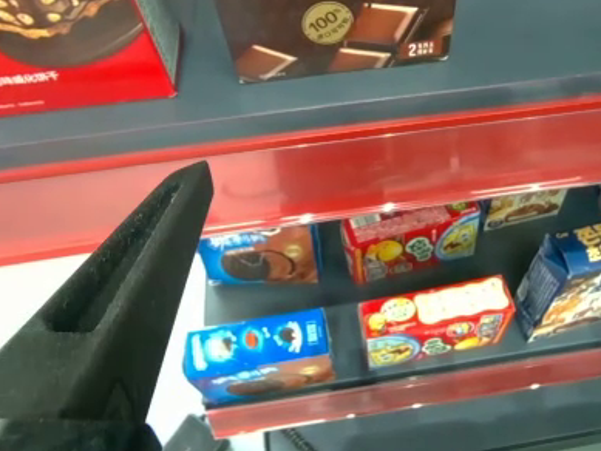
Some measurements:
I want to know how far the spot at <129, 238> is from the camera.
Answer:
Roughly 4 inches
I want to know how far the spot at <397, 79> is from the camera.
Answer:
Roughly 7 inches
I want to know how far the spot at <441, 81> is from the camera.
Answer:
Roughly 7 inches
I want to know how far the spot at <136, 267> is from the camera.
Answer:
Roughly 4 inches
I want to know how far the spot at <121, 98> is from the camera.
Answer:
Roughly 8 inches
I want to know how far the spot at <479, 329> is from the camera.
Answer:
Roughly 19 inches
